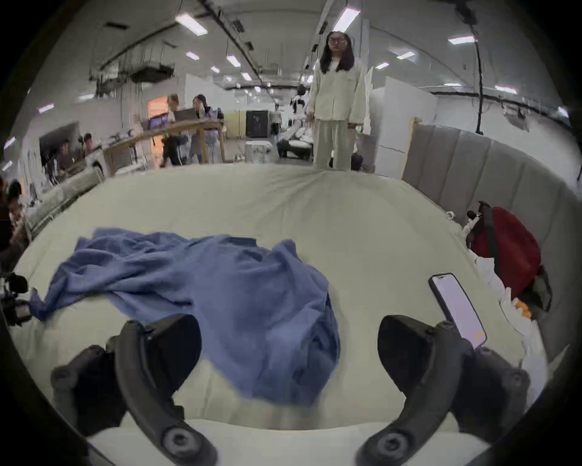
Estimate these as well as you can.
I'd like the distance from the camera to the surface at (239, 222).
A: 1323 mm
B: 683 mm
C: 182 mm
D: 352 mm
D: 352 mm
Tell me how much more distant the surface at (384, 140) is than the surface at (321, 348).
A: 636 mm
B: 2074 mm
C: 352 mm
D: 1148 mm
B: 2074 mm
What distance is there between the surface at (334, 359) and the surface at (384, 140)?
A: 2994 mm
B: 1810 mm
A: 2994 mm
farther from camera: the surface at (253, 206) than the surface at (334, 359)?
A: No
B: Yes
B: Yes
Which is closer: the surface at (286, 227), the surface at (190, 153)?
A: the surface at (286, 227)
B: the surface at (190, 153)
A: the surface at (286, 227)
